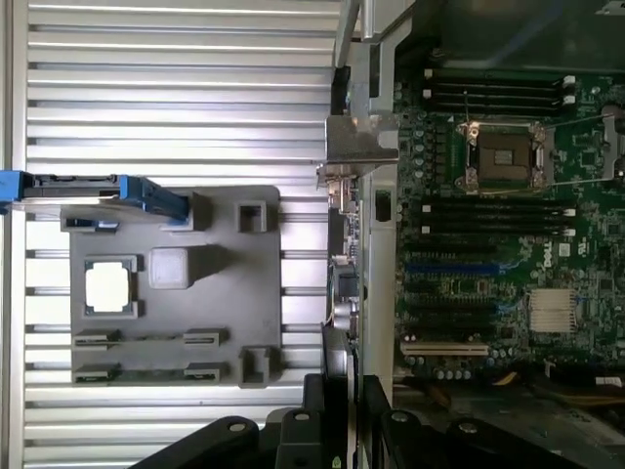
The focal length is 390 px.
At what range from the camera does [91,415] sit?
40.6 centimetres

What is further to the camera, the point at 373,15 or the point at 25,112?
the point at 25,112

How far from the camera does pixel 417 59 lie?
1.240 feet

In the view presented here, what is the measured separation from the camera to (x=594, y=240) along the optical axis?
40.2cm

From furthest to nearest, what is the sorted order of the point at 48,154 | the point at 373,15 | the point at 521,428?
1. the point at 48,154
2. the point at 521,428
3. the point at 373,15

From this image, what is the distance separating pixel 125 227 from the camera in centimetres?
40.4

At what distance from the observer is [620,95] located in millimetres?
405

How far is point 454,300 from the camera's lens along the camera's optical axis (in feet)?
1.30

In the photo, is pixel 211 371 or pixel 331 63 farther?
pixel 331 63

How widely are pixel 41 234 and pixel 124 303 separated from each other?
121 millimetres

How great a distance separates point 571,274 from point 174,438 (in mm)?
457

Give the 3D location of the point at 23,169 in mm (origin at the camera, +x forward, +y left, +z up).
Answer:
(405, 307, 74)

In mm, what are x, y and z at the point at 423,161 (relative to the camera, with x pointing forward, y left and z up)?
(388, -113, 78)

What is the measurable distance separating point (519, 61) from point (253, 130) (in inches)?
11.04

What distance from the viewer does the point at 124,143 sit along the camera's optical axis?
411 mm

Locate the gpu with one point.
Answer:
(345,283)

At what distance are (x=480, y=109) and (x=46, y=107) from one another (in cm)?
46.1

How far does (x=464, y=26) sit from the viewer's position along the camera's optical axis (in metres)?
0.33
